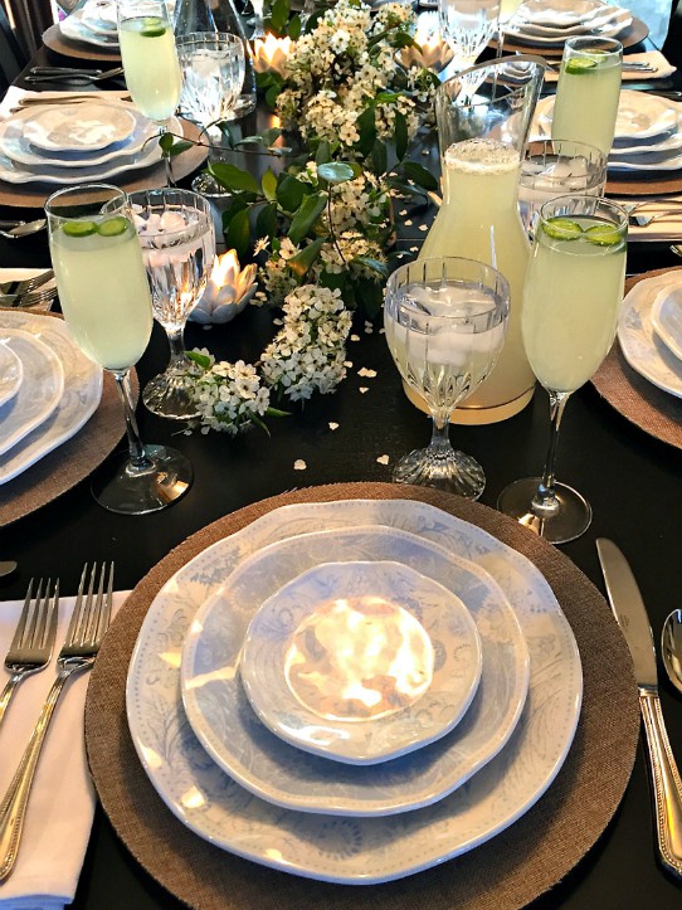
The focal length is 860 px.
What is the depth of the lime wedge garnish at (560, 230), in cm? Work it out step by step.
Edges: (542, 229), (583, 229)
True size ≈ 3.0 cm
Size in pixels = 583 − 542 = 41 px
Distance = focal length × true size / size in pixels = 860 × 3.0 / 41 = 62.9 cm
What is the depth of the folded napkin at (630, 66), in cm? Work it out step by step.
Edges: (543, 78), (673, 66)
True size ≈ 22.0 cm
Size in pixels = √((673 − 543)² + (78 − 66)²) = 131 px
Distance = focal length × true size / size in pixels = 860 × 22.0 / 131 = 144.4 cm
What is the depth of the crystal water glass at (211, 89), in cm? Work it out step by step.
Edges: (211, 33), (215, 135)
True size ≈ 13.2 cm
Size in pixels = √((215 − 211)² + (135 − 33)²) = 102 px
Distance = focal length × true size / size in pixels = 860 × 13.2 / 102 = 111.3 cm
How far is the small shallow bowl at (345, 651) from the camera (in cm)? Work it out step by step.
Edges: (238, 663), (481, 663)
True size ≈ 14.7 cm
Size in pixels = 481 − 238 = 243 px
Distance = focal length × true size / size in pixels = 860 × 14.7 / 243 = 52.0 cm
